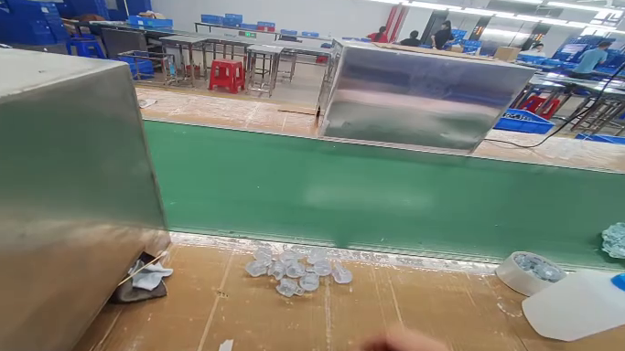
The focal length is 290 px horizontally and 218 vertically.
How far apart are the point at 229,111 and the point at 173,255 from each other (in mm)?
881

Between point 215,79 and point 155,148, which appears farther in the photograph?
point 215,79

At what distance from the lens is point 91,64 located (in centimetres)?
24.3

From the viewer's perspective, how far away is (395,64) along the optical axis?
0.871 m

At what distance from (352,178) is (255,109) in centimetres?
57.1

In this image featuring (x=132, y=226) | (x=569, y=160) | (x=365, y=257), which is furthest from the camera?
(x=569, y=160)

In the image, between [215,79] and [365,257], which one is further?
[215,79]

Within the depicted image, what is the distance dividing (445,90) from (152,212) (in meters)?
0.972

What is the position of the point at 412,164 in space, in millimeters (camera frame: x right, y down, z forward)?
(363, -54, 1075)

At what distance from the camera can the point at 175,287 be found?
0.432 m

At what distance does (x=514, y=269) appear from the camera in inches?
21.16

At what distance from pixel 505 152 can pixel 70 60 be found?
4.560 ft

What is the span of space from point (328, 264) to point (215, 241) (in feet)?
0.704

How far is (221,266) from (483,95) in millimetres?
1092

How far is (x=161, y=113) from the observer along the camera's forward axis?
1073 millimetres

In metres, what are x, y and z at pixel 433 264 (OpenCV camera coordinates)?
(0.229, 0.226, 0.571)

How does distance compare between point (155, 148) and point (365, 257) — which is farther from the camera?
point (155, 148)

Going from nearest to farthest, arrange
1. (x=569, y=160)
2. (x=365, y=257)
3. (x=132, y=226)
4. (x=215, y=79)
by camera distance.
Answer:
(x=132, y=226) < (x=365, y=257) < (x=569, y=160) < (x=215, y=79)

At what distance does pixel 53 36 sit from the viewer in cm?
486.6

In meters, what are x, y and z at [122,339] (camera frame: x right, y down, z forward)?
(-0.246, 0.281, 0.362)

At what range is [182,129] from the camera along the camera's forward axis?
1100mm

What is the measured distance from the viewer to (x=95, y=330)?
0.363m

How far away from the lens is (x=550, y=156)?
1.235m
